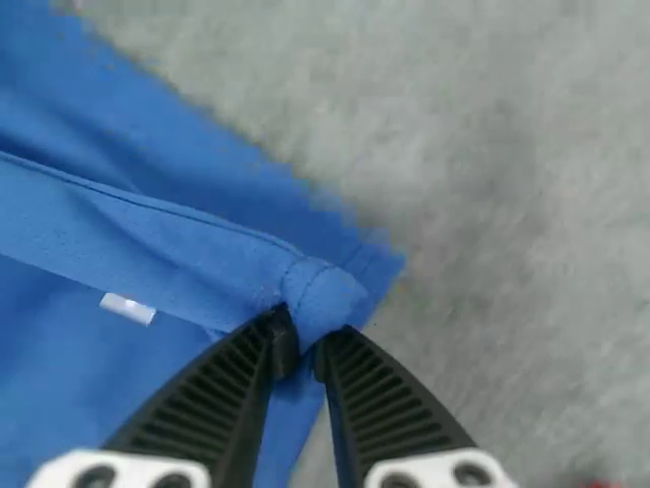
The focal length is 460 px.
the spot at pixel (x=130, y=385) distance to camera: 0.169 m
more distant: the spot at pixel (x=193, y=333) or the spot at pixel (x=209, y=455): the spot at pixel (x=193, y=333)
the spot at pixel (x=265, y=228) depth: 0.182 m
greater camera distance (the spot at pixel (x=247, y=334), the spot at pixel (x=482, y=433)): the spot at pixel (x=482, y=433)
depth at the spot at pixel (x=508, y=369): 0.227 m
